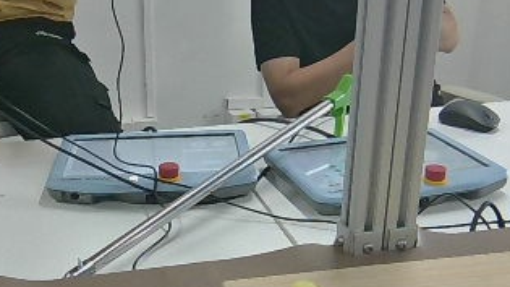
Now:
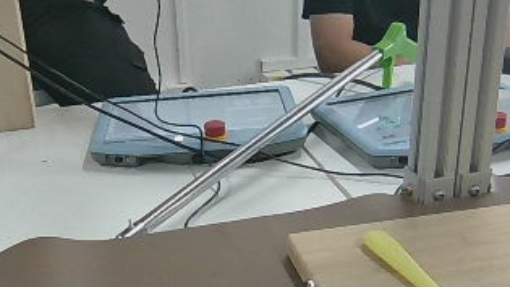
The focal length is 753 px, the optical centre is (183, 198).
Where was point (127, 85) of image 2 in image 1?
[88, 122]
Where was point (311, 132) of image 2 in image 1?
[263, 176]
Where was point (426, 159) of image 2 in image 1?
[356, 213]
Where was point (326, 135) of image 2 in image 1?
[276, 180]
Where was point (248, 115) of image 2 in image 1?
[203, 158]
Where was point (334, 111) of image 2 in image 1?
[285, 157]
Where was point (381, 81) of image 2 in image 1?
[333, 130]
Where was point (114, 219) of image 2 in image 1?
[64, 258]
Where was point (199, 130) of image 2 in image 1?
[154, 171]
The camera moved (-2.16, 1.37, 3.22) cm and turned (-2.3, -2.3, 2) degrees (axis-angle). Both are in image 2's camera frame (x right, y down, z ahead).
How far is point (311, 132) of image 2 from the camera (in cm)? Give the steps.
In image 1: (263, 176)
Lens distortion: small
Without the rotation = (263, 176) rotated by (2.3, 2.3, -2) degrees = (293, 142)
Shift in x = 293 - 311 = -18 px
Pixels from centre = 293 - 183 = 110 px
Depth = (focal length * move right - pixels from centre * move ahead) / shift = (753 * (-2.16) - 110 * 3.22) / (-18) = (-1626.48 - 354.2) / (-18) = -1980.68 / (-18) = 110.0 cm
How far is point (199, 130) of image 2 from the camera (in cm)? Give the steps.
In image 1: (154, 171)
Lens distortion: small
Without the rotation = (154, 171) rotated by (2.3, 2.3, -2) degrees = (183, 141)
Shift in x = 183 - 199 = -16 px
Pixels from centre = 183 - 183 = 0 px
Depth = (focal length * move right - pixels from centre * move ahead) / shift = (753 * (-2.16) - 0 * 3.22) / (-16) = (-1626.48 - 0) / (-16) = -1626.48 / (-16) = 101.7 cm
